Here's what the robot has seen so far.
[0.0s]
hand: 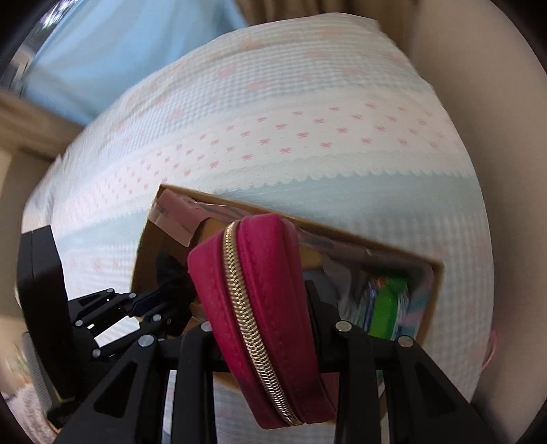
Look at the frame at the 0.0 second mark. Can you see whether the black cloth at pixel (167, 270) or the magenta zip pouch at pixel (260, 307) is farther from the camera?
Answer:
The black cloth.
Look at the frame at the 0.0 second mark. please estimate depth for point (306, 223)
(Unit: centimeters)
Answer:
16.8 cm.
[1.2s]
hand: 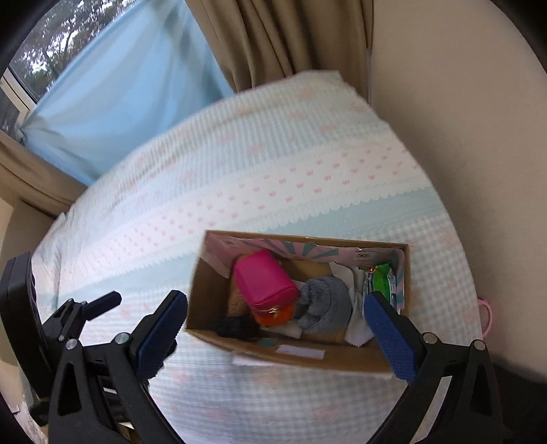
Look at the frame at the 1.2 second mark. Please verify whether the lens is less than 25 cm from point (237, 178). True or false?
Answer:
False.
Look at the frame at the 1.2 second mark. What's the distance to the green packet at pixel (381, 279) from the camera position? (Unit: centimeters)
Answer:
26.6 cm.
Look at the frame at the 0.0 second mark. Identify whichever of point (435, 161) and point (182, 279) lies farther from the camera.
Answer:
Point (435, 161).
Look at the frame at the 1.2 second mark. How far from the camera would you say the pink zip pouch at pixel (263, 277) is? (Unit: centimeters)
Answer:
29.4 cm.
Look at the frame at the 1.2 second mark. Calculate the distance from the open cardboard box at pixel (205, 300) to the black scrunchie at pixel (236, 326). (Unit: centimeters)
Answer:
7.1 cm.
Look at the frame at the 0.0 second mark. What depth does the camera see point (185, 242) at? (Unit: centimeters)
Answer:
28.4 cm.
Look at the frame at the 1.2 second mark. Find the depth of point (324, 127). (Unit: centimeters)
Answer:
48.1 cm.
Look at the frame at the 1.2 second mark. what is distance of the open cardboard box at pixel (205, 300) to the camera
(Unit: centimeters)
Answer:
32.8 cm.
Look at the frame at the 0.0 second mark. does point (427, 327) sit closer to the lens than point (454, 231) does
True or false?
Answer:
True.
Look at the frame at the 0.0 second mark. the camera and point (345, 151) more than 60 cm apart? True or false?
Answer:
False.
